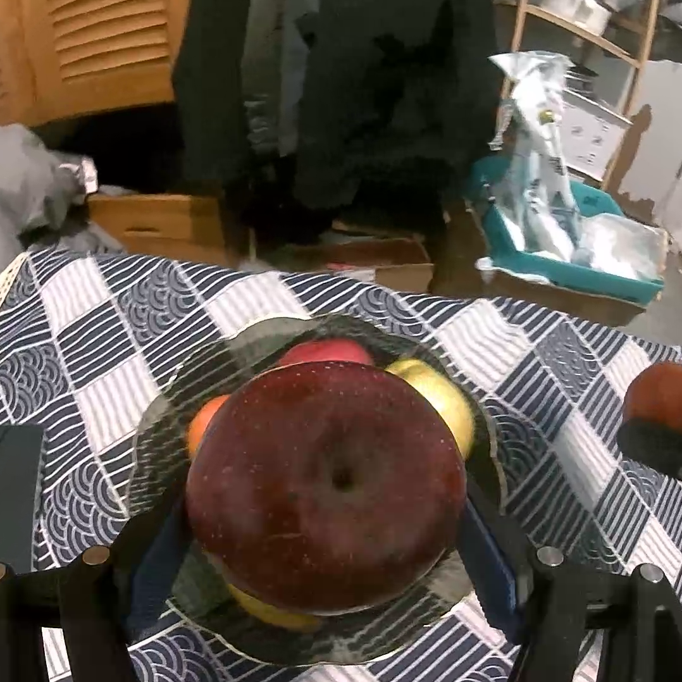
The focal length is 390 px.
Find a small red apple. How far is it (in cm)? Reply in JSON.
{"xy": [335, 347], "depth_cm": 26.0}
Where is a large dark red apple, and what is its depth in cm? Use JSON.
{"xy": [324, 484], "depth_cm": 8.2}
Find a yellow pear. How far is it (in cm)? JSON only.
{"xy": [455, 410], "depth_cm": 22.8}
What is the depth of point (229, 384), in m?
0.312
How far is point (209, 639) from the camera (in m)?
0.204
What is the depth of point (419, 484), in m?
0.085
